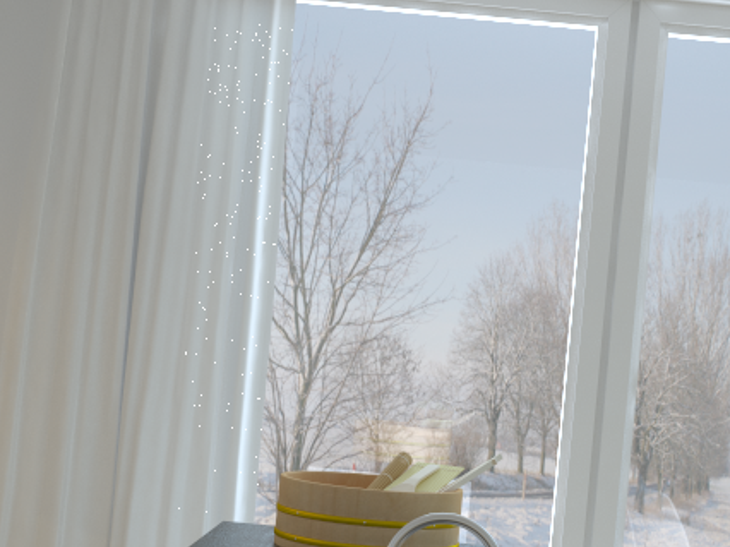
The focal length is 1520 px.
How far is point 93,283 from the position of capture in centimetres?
437

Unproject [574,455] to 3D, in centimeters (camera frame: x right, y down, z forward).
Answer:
(61, 53, 439)

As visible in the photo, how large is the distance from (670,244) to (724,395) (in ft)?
1.55

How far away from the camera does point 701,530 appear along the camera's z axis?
440 centimetres

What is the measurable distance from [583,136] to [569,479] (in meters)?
1.01

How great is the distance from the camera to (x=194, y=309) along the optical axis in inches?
170

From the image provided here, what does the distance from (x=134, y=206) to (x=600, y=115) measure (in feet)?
4.52

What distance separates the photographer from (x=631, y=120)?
444cm

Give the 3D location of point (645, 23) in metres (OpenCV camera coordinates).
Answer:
(0.83, -0.74, 4.46)

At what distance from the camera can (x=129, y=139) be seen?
14.4 ft

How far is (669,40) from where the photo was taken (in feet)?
14.7

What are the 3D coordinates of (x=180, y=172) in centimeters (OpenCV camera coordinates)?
(-52, -29, 435)

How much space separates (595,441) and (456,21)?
1.31 meters

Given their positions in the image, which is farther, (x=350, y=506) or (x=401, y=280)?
(x=401, y=280)

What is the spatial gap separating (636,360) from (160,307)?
1.39m

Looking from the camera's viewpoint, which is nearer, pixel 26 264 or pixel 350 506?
pixel 350 506

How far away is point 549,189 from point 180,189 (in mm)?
1075

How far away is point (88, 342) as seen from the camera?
4.34m

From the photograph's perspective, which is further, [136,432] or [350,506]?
[136,432]

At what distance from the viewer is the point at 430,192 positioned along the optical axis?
4.49 meters

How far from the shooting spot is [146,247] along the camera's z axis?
433cm
